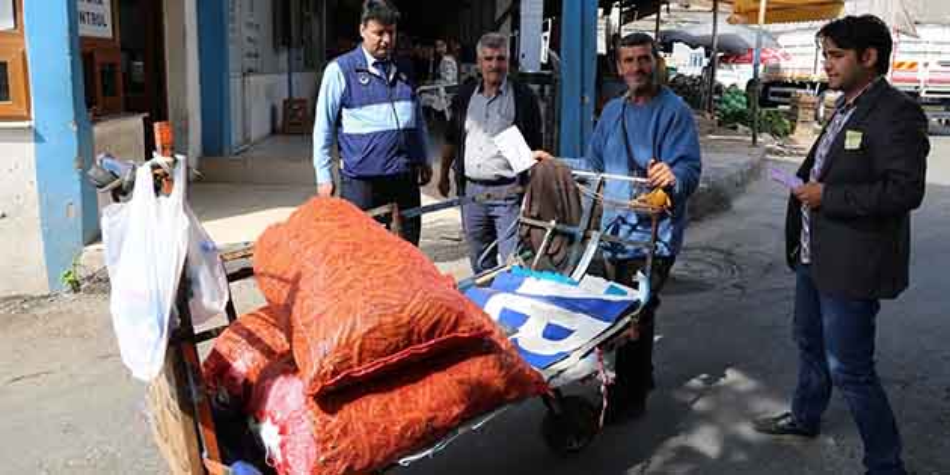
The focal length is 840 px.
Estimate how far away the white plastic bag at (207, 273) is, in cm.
225.8
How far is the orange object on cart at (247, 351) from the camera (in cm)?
261.9
